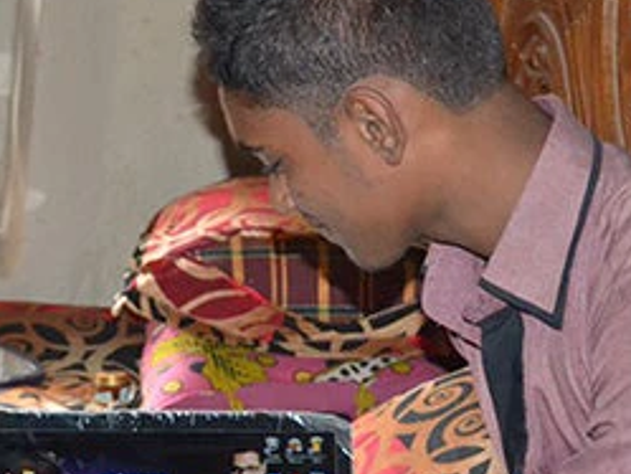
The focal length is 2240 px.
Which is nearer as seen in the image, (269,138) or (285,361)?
(269,138)

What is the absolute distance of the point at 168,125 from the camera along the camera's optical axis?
13.9ft

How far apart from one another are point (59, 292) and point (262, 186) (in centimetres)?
75

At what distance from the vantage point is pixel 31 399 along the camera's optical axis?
356 cm

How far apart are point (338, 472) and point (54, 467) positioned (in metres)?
0.32

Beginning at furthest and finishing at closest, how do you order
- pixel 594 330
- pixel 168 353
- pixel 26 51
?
pixel 26 51, pixel 168 353, pixel 594 330

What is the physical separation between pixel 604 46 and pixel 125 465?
975mm

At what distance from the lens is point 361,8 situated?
1870mm

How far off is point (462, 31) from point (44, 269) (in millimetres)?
2458

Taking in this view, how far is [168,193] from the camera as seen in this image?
14.0ft

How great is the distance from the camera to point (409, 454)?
2864 millimetres

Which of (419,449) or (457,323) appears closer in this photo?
(457,323)

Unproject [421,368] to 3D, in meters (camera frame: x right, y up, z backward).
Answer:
(0.16, -0.20, -3.40)

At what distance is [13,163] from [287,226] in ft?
3.25

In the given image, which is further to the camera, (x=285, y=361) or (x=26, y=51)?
(x=26, y=51)

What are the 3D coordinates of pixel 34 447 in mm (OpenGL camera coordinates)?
(-311, -233, -2464)

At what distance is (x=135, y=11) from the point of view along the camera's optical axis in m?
4.17

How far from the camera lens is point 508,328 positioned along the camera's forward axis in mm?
1989

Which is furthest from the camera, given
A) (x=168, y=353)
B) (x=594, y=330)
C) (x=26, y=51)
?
(x=26, y=51)

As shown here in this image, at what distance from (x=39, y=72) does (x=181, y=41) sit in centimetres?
27

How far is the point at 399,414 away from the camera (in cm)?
299

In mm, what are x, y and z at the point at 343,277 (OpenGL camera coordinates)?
(42, -62, -3439)

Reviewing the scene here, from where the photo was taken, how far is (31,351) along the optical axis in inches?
149
